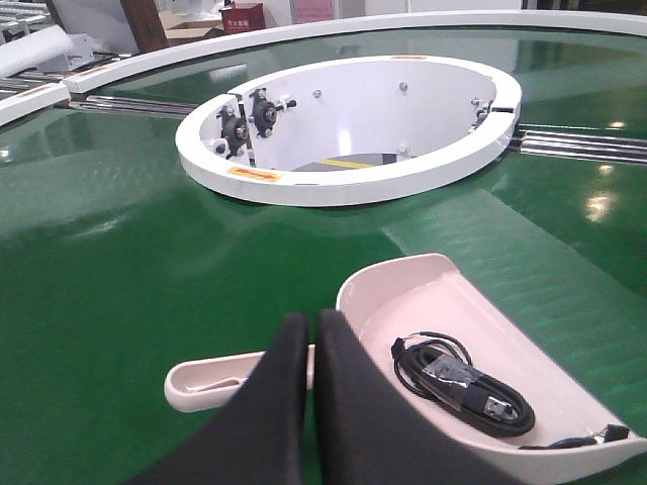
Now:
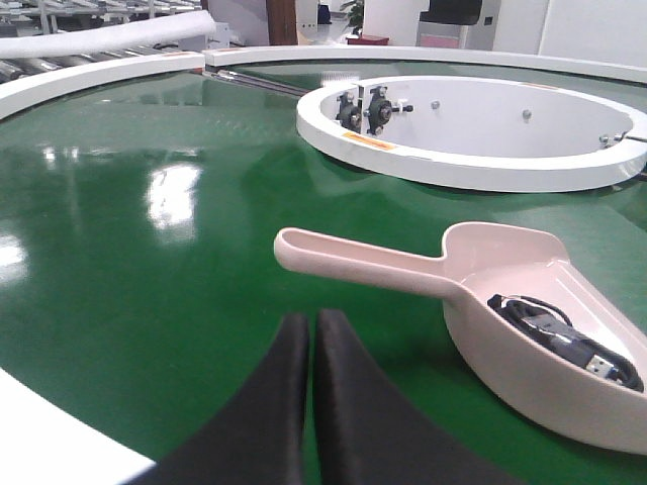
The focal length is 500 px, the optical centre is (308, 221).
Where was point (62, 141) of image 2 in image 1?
out of view
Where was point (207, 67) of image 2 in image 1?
[73, 95]
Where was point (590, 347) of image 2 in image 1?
[485, 382]
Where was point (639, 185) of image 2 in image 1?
[510, 157]
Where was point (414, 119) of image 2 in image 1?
[301, 112]
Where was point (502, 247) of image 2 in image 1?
[396, 279]
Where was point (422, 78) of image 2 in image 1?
[298, 70]
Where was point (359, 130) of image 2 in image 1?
[248, 138]
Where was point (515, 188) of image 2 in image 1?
[401, 193]
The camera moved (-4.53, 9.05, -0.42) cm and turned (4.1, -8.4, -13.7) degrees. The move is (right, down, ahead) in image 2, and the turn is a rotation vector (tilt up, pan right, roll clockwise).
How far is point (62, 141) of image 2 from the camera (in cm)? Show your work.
In image 1: out of view, so can't triangulate
Estimated depth ≈ 75.3 cm
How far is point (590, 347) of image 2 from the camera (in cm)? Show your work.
In image 1: (485, 382)
Lens distortion: small
With the camera's turn undone = (485, 382) rotated by (-4.1, 8.4, 13.7) degrees = (526, 484)
Disparity in y = 484 - 347 = 137 px
Pixels from centre = 484 - 221 = 263 px
Depth = (focal length * move down - pixels from centre * move ahead) / disparity = (500 * 9.05 - 263 * (-0.42)) / 137 = (4525 - (-110.46)) / 137 = 4635.46 / 137 = 33.8 cm
